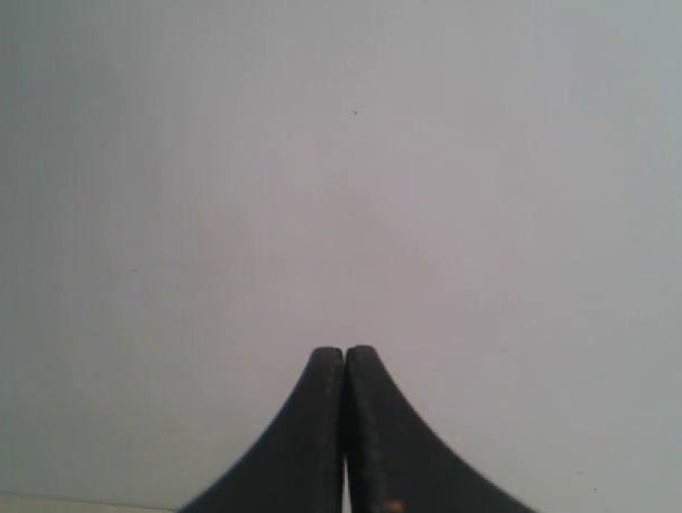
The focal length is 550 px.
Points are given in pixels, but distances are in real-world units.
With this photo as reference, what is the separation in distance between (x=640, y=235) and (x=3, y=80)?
0.75 meters

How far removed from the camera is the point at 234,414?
28.57 inches

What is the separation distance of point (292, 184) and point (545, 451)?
42.0cm

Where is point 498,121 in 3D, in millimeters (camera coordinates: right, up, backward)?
(161, 138, -557)

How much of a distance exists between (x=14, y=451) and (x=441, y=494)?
938 millimetres

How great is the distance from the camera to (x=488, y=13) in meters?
0.53

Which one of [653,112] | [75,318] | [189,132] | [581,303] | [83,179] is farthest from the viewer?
[75,318]

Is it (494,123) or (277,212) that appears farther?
(277,212)

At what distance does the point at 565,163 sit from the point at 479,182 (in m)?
0.08

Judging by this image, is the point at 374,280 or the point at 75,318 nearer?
the point at 374,280

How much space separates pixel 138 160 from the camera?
658 mm

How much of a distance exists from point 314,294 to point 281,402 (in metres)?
0.15

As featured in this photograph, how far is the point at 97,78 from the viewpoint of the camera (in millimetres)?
642

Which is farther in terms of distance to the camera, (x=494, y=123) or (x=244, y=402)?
(x=244, y=402)

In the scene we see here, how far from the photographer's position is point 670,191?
53.9cm

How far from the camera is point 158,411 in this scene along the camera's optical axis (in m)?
0.75

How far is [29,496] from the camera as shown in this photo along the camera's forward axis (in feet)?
2.77

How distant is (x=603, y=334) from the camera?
591 millimetres

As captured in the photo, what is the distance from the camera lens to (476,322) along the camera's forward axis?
0.62 m

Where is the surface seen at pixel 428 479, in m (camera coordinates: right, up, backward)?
(0.011, -0.028, -0.070)

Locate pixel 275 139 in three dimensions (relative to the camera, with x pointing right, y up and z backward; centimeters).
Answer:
(-7.4, 13.3, -61.4)

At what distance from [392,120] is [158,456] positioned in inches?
21.87

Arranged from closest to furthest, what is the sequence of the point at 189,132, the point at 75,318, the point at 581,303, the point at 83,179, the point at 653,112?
1. the point at 653,112
2. the point at 581,303
3. the point at 189,132
4. the point at 83,179
5. the point at 75,318
